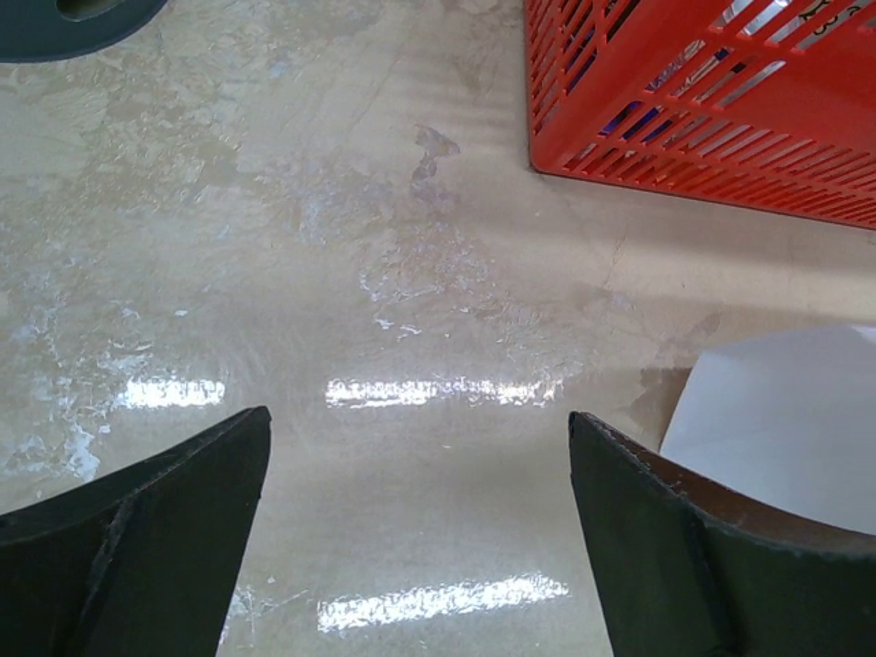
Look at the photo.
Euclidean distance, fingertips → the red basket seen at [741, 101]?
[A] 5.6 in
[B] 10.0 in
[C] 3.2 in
B
